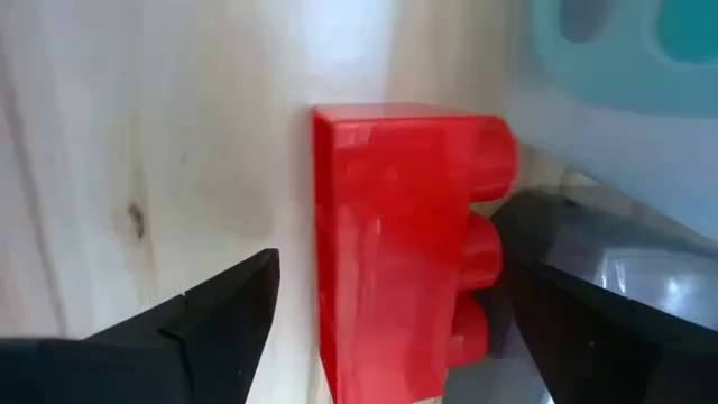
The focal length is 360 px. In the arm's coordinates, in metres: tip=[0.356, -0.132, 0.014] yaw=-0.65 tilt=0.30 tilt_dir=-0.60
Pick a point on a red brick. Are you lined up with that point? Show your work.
Red brick: pixel (392, 247)
Where the gripper would land: (394, 265)
Gap right in the picture ≈ -0.006 m
Gap up in the picture ≈ 0.013 m
Picture right, in the arm's axes = (cos(yaw), sin(yaw)) = (cos(-0.65), sin(-0.65)) = (0.796, -0.605)
Picture up, in the arm's axes = (-sin(yaw), cos(yaw)) = (0.605, 0.796)
Move = gap right × picture right + gap up × picture up = -0.006 × (0.796, -0.605) + 0.013 × (0.605, 0.796) = (0.003, 0.014) m
New position = tip + move = (0.356, -0.132) + (0.003, 0.014) = (0.359, -0.118) m
Distance to move = √(0.003² + 0.014²) = 0.014 m
Lined up (within 0.02 m)? 0.014 < 0.02, so yes
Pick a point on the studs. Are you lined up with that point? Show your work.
Studs: pixel (487, 269)
Where the gripper would land: (394, 265)
Gap right in the picture ≈ 0.025 m
Gap up in the picture ≈ 0.000 m
Picture right, in the arm's axes = (cos(yaw), sin(yaw)) = (cos(-0.65), sin(-0.65)) = (0.796, -0.605)
Picture up, in the arm's axes = (-sin(yaw), cos(yaw)) = (0.605, 0.796)
Move = gap right × picture right + gap up × picture up = 0.025 × (0.796, -0.605) + 0.000 × (0.605, 0.796) = (0.020, -0.015) m
New position = tip + move = (0.356, -0.132) + (0.020, -0.015) = (0.376, -0.147) m
Distance to move = √(0.020² + (-0.015)²) = 0.025 m
Lined up (within 0.02 m)? 0.025 ≥ 0.02, so no
